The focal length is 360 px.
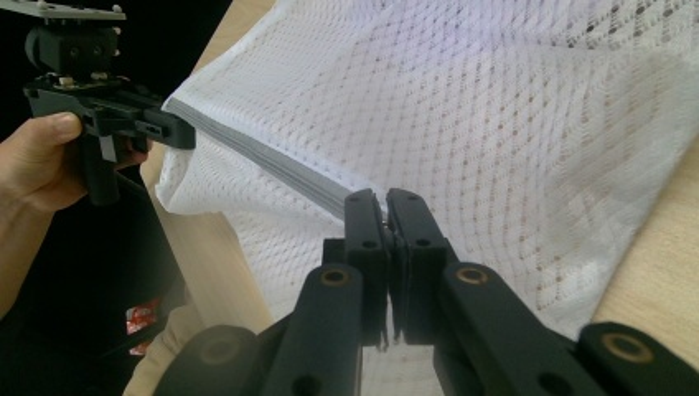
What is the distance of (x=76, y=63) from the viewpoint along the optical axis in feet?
0.78

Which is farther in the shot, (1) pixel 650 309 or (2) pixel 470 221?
(2) pixel 470 221

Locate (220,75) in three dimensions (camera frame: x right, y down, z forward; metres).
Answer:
(-0.086, -0.084, 0.241)

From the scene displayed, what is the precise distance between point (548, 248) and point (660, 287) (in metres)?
0.03

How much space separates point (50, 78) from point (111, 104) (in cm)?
5.0

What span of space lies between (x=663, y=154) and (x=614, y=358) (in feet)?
0.32

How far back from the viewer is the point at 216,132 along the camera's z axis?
0.21m

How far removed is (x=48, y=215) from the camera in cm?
28.9

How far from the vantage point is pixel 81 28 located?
23.8 centimetres

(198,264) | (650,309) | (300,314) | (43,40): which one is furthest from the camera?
(198,264)

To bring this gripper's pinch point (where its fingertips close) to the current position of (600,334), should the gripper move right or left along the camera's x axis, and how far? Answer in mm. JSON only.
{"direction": "right", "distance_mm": 30}

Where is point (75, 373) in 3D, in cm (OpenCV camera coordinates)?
(-32.5, 20.8, 42.3)

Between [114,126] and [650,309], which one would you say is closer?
[650,309]

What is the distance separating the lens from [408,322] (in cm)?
7.7

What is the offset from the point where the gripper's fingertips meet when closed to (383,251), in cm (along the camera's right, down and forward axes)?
(-0.1, 0.3, -3.5)

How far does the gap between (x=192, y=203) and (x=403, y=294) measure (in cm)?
18.5

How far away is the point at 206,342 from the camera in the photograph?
0.06 meters

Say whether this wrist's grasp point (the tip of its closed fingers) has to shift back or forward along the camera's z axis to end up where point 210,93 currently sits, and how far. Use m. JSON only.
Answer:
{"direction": "forward", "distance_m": 0.116}

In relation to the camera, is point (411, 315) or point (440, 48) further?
point (440, 48)

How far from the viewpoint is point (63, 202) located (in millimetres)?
280

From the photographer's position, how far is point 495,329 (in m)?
0.05

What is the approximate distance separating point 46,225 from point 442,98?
1.083ft

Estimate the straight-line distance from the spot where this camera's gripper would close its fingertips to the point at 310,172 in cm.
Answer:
5.9

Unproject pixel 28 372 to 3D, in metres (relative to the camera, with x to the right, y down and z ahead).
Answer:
(-0.350, 0.190, 0.391)

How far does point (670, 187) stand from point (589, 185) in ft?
0.07

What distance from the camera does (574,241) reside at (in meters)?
0.13

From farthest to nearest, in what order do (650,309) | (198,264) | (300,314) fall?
1. (198,264)
2. (650,309)
3. (300,314)
